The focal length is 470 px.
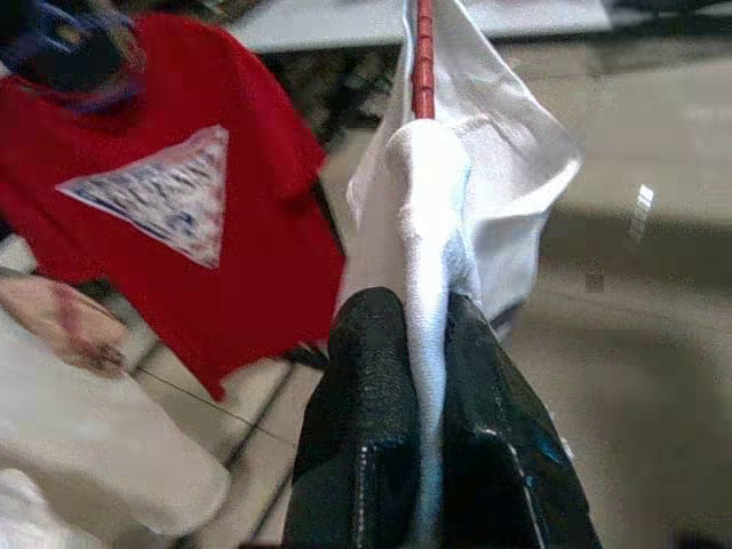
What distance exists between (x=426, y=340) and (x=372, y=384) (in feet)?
0.04

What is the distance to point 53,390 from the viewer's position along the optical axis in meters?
0.51

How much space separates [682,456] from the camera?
0.86m

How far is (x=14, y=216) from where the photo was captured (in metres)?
0.64

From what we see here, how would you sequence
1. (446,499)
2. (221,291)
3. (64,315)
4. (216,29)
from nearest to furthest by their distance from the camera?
(446,499) → (64,315) → (216,29) → (221,291)

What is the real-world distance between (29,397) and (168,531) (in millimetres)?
374

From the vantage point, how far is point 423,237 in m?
0.08

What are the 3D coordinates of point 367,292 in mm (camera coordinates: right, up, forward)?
(-1, -3, 74)

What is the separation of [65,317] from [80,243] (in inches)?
11.51

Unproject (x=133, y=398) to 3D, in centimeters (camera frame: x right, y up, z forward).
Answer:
(-30.7, -15.7, 58.9)

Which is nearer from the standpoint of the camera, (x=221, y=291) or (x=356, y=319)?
(x=356, y=319)

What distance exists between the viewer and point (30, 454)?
1.779 feet

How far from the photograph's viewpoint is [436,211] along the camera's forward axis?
8.1 centimetres

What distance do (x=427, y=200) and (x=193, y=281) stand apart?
0.79 metres

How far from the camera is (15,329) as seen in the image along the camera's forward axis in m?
0.45

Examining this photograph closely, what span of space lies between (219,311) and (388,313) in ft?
2.76

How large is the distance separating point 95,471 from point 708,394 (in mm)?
1058

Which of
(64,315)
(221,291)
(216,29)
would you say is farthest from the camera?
(221,291)

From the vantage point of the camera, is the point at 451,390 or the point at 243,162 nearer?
the point at 451,390

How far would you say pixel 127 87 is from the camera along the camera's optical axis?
0.58 m

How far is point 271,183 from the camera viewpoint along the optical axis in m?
0.69

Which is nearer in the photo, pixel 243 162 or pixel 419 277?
pixel 419 277

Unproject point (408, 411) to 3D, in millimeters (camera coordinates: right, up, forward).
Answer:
(4, -18, 60)
